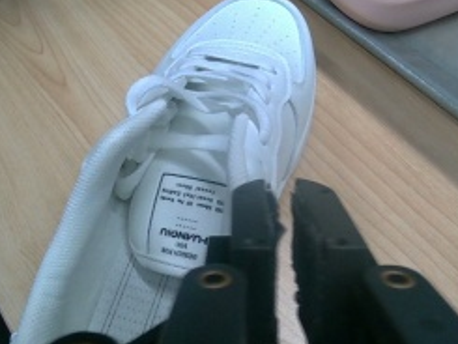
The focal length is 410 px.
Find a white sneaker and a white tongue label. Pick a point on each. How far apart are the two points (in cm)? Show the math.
White sneaker: at (210, 135), depth: about 17.9 cm
White tongue label: at (193, 199), depth: about 18.0 cm
Difference in the image plane: about 2.9 cm
Depth difference = 18.0 - 17.9 = 0.1 cm
Straight-line distance = sqrt(difference in the image plane^2 + depth difference^2) = sqrt(2.9^2 + 0.1^2) = 2.9 cm
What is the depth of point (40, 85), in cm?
28.8
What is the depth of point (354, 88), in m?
0.297
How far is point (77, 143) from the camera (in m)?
0.265
